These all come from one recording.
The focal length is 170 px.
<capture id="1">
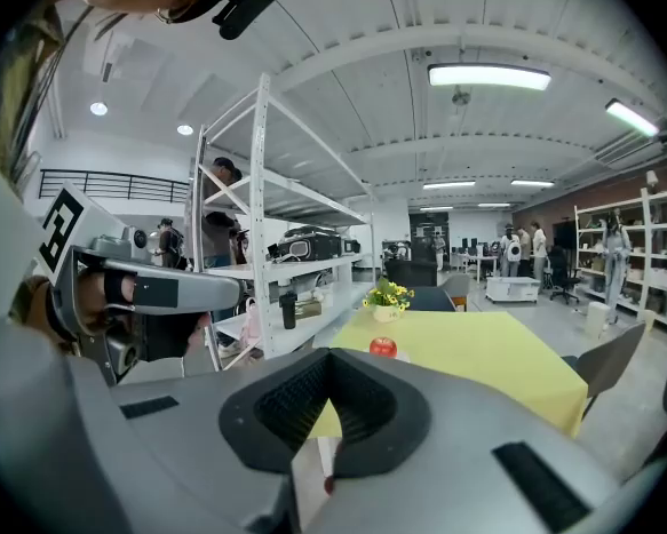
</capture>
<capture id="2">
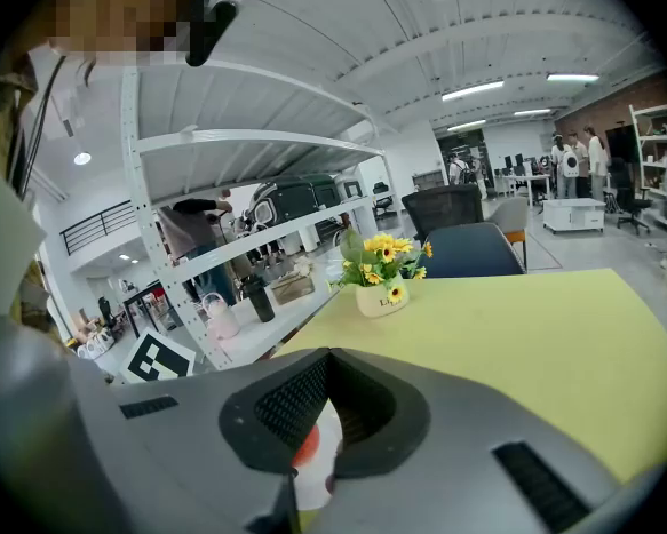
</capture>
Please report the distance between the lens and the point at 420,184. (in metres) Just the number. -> 4.64
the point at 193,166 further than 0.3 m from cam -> Yes
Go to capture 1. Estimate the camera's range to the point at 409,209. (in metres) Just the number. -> 5.84
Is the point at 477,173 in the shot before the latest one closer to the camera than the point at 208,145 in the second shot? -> No
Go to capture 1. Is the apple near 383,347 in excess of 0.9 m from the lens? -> No
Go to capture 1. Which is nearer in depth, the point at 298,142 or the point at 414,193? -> point at 298,142
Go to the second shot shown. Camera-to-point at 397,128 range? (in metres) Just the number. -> 4.23
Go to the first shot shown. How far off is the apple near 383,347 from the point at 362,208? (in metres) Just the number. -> 5.70
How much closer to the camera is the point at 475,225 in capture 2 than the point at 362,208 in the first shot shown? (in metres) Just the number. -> 5.06
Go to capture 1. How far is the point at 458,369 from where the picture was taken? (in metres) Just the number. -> 0.39
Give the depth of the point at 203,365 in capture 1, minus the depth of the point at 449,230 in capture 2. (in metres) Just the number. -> 0.52
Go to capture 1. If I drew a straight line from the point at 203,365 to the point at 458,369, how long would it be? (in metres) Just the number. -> 1.76
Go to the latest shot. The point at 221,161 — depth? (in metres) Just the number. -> 0.70
